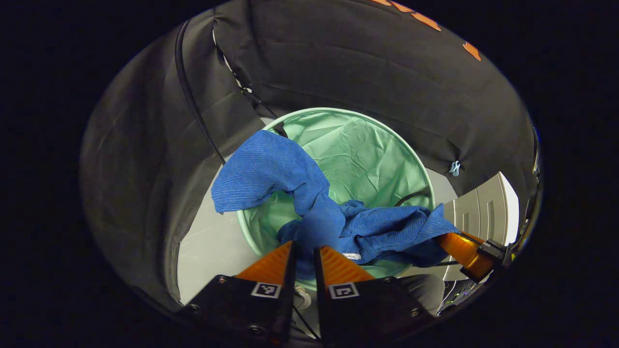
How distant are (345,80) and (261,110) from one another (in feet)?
1.892

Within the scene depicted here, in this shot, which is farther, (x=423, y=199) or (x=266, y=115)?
(x=266, y=115)

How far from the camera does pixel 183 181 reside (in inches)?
23.02

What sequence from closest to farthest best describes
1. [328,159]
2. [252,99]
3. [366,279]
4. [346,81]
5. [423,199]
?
1. [366,279]
2. [423,199]
3. [328,159]
4. [346,81]
5. [252,99]

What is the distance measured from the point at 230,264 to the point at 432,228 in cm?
70.3

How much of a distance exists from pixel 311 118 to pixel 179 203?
76.2cm

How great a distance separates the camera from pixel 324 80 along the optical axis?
662 millimetres

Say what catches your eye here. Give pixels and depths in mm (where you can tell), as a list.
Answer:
- blue garment [271, 169]
- round mint-green laundry hamper [416, 160]: 310 mm

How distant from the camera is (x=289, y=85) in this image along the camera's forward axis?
733 millimetres

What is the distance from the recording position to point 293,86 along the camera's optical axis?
0.735 metres

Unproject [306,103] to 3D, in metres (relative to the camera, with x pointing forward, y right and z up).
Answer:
(0.850, -0.009, 0.502)

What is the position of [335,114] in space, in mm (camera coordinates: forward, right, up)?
(331, 64, 162)

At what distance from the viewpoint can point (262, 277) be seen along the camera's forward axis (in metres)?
0.082

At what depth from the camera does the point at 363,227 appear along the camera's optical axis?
0.618 ft

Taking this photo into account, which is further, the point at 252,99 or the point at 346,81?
the point at 252,99

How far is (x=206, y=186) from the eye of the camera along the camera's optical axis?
650 millimetres

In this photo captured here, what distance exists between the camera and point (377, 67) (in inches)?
19.59

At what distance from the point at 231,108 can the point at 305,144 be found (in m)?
0.645
